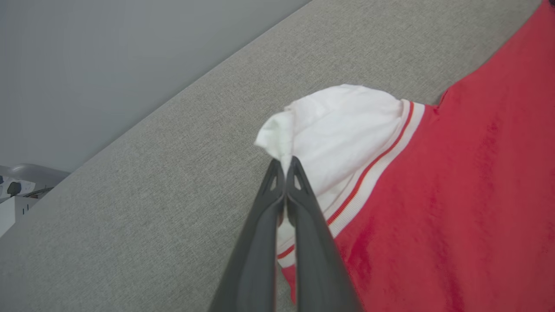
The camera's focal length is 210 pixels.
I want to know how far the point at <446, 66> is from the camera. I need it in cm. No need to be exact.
I'd say 19cm.
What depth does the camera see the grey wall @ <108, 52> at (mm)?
About 330mm from the camera.
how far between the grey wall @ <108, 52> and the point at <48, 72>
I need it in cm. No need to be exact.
Somewhere around 9cm.
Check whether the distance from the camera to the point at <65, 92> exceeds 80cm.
no
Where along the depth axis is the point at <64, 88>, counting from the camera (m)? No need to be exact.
Depth: 0.33m.
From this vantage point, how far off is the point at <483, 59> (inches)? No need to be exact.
Estimated at 7in.
